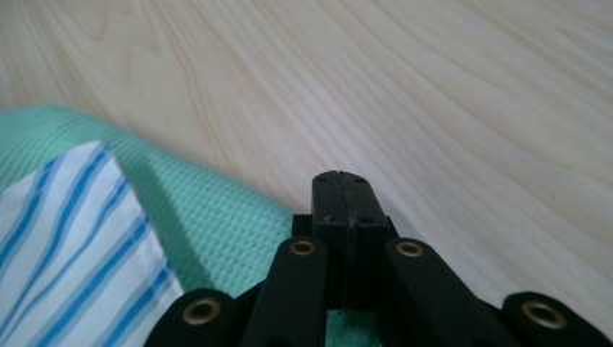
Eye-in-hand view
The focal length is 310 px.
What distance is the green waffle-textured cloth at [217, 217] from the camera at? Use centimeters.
Looks like 10 cm.
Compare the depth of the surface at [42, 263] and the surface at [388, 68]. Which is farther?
The surface at [388, 68] lies farther out.
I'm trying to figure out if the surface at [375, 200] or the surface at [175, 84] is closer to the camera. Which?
The surface at [375, 200] is nearer the lens.
